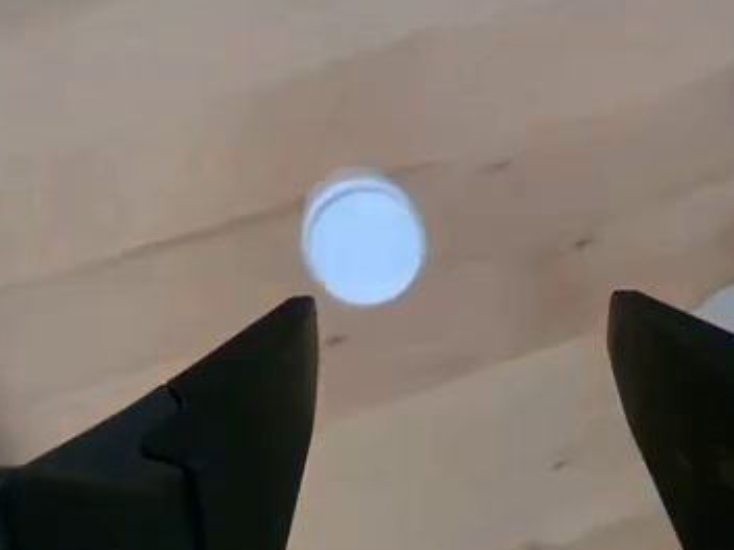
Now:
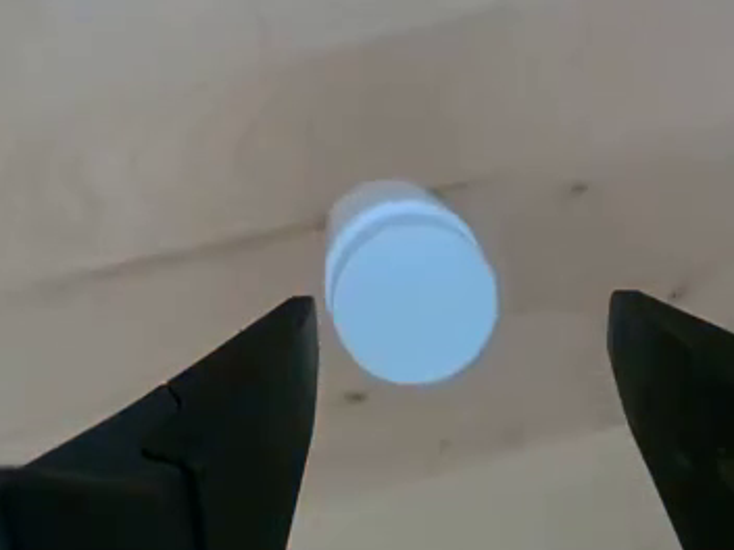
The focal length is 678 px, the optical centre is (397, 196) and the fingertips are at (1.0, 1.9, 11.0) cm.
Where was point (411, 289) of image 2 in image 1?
[361, 238]
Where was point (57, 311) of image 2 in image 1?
[101, 285]
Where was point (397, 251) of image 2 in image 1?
[348, 214]
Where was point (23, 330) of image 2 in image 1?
[76, 302]
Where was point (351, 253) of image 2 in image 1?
[317, 218]
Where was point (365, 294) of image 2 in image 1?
[330, 243]
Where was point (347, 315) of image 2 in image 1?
[319, 258]
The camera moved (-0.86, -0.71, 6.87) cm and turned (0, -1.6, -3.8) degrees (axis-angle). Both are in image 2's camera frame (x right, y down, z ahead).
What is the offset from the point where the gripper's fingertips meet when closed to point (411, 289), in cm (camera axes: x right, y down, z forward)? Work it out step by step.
Match in image 1: (361, 238)
Lens distortion: small
Without the rotation = (361, 238) rotated by (0, 1.6, 3.8) degrees = (377, 236)
Shift in y = 236 - 289 = -53 px
Pixels from centre = 236 - 196 = 40 px
Depth = (focal length × move down - pixels from centre × move ahead) / shift = (678 × (-0.71) - 40 × 6.87) / (-53) = (-481.38 - 274.8) / (-53) = -756.18 / (-53) = 14.3 cm
Right of the camera = (x - centre x) × depth / focal length = (411 - 397) × 14.3 / 678 = 0.3 cm
Down from the camera = (y - centre y) × depth / focal length = (289 - 196) × 14.3 / 678 = 2.0 cm
From the fingertips = (right, down, depth) - fingertips = (0.3, 2.0, 14.3) - (1.0, 1.9, 11.0) = (-0.7, 0.1, 3.3) cm
Would the fingertips close on that exact spot? no
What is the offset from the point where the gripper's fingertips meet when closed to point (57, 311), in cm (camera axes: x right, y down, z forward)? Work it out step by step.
Match in image 1: (101, 285)
Lens distortion: small
Without the rotation = (101, 285) rotated by (0, 1.6, 3.8) degrees = (118, 265)
Shift in x = 118 - 57 = 61 px
Pixels from centre = 118 - 397 = -279 px
Depth = (focal length × move right - pixels from centre × move ahead) / shift = (678 × (-0.86) - (-279) × 6.87) / 61 = (-583.08 - (-1916.73)) / 61 = 1333.65 / 61 = 21.9 cm
Right of the camera = (x - centre x) × depth / focal length = (57 - 397) × 21.9 / 678 = -11.0 cm
Down from the camera = (y - centre y) × depth / focal length = (311 - 196) × 21.9 / 678 = 3.7 cm
From the fingertips = (right, down, depth) - fingertips = (-11.0, 3.7, 21.9) - (1.0, 1.9, 11.0) = (-12.0, 1.8, 10.9) cm
Would the fingertips close on that exact spot? no
